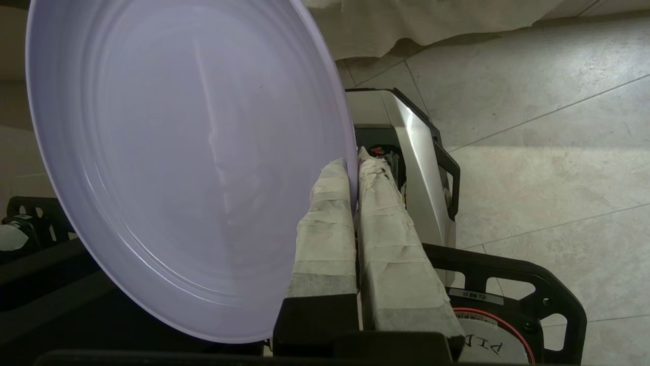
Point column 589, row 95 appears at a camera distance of 0.858m.
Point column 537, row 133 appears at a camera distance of 0.929m.
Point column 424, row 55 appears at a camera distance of 0.995m.
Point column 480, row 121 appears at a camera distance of 0.980m.
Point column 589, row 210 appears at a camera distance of 0.925m.
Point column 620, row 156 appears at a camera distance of 0.864m.
